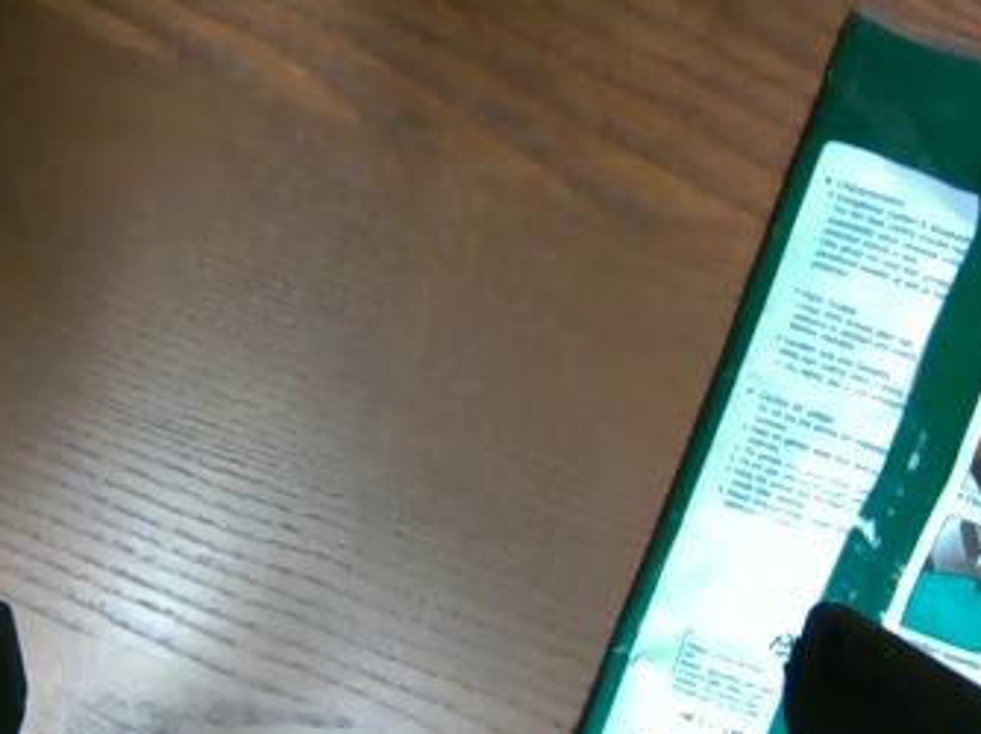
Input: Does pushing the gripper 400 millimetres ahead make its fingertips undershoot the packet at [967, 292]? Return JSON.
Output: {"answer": false}
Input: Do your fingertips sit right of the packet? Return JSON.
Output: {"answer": false}
